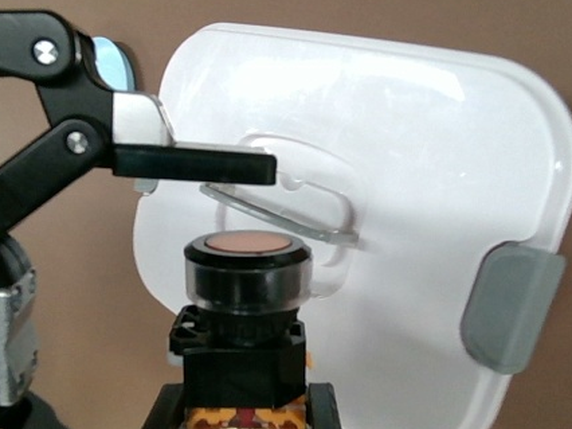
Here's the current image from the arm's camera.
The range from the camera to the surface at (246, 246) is 5.5 inches.
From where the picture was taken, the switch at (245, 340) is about 5.2 inches away.
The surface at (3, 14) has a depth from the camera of 4.6 inches.
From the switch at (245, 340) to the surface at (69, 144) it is 2.6 inches.
